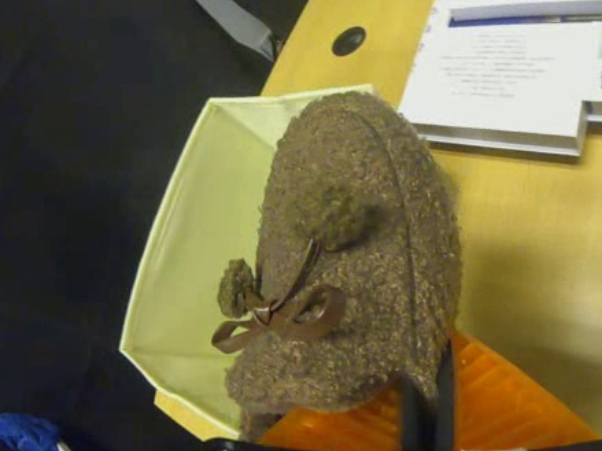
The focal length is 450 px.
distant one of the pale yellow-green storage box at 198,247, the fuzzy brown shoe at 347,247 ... the pale yellow-green storage box
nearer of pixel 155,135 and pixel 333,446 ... pixel 333,446
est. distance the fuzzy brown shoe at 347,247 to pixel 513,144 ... 269 millimeters
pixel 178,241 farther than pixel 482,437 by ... 318 millimeters
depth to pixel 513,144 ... 330 millimeters
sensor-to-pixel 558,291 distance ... 309 millimeters
